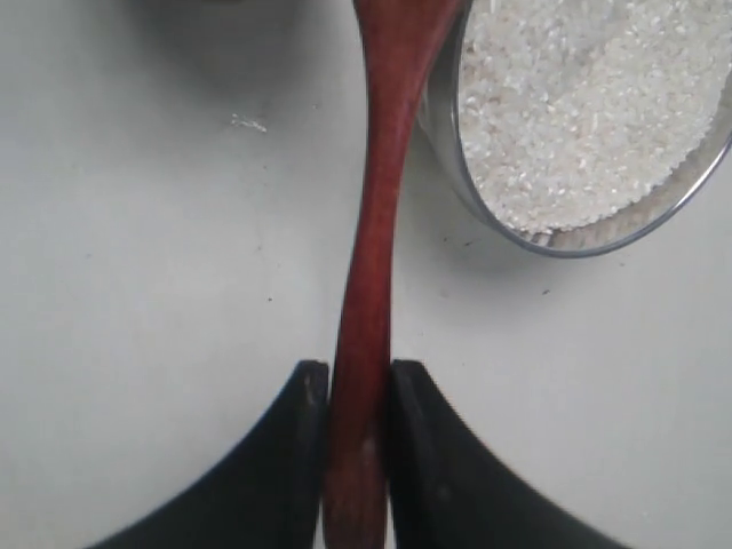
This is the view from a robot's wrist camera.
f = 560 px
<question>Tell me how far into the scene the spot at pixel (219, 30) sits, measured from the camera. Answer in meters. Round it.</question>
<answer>The spot at pixel (219, 30) has a depth from the camera of 0.19 m.</answer>
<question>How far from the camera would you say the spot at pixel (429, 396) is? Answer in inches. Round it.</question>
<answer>The spot at pixel (429, 396) is at a depth of 4 in.</answer>
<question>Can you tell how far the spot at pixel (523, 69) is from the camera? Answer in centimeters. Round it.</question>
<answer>The camera is separated from the spot at pixel (523, 69) by 18 cm.</answer>
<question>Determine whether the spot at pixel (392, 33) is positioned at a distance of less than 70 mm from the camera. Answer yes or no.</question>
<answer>No.</answer>
